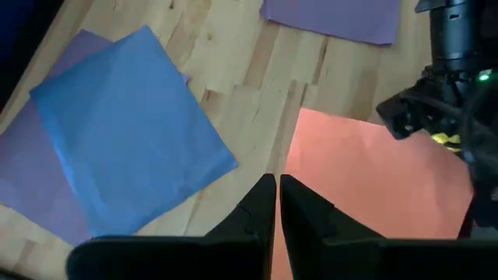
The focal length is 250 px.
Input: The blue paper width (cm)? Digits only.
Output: 23.1
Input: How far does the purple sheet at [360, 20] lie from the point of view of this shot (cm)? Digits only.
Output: 43.6
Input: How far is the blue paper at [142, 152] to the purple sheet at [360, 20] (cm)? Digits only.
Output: 42.8
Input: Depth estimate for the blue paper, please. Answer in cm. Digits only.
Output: 39.3
